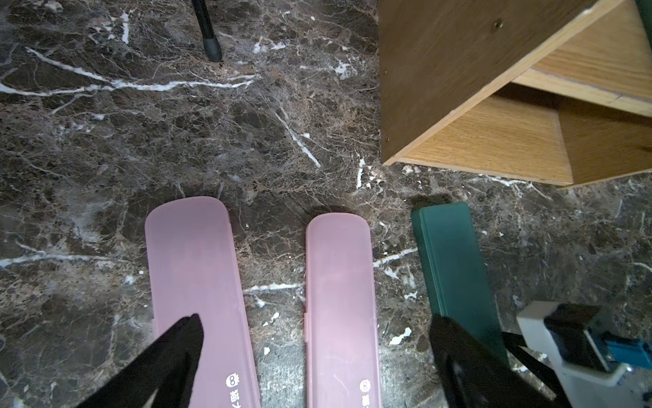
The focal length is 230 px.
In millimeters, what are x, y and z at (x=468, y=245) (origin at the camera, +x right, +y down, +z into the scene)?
(178, 54, 275)

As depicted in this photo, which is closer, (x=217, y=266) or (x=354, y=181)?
(x=217, y=266)

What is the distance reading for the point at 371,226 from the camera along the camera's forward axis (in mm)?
283

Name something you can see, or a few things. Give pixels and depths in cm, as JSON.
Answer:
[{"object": "outer pink case", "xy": [194, 268], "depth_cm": 21.5}]

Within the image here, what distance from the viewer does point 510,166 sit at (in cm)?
32.7

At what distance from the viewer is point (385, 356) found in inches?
9.97

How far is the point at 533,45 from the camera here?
13.1cm

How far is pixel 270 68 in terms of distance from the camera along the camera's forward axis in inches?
11.78

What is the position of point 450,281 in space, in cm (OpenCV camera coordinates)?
(14.8, 8.9, 26.0)

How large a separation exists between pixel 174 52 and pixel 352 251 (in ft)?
1.00

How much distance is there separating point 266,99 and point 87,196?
207 mm

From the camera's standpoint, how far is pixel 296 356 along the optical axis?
0.23 metres

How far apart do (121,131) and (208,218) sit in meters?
0.13

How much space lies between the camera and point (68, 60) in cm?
24.6

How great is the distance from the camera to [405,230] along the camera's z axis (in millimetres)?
292

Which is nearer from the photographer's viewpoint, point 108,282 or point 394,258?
point 108,282

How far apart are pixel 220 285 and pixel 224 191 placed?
0.09 metres

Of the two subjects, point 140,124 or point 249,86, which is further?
point 249,86
